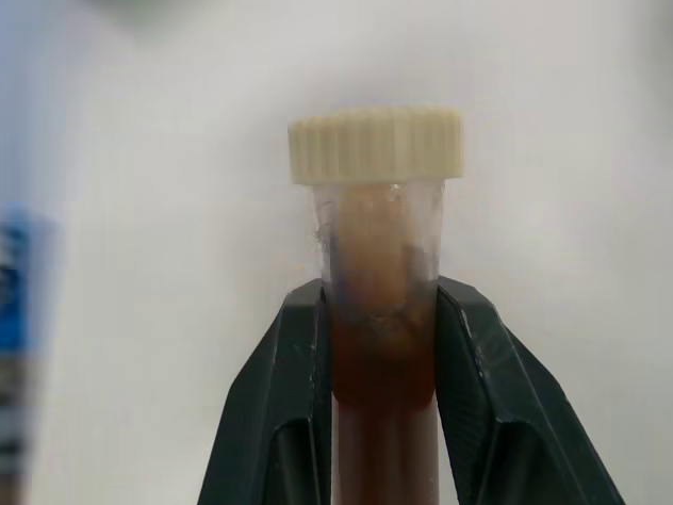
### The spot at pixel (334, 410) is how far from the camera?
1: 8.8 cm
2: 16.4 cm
1

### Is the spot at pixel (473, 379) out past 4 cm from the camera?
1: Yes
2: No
1

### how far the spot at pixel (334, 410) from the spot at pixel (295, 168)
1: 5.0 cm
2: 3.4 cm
1

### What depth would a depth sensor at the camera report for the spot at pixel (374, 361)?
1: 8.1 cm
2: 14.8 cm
1

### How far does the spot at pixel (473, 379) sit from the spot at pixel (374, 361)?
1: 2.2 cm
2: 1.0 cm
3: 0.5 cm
1

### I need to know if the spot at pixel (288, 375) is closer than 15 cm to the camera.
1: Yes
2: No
1

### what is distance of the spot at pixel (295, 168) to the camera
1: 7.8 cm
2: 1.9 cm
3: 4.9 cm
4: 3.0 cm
1

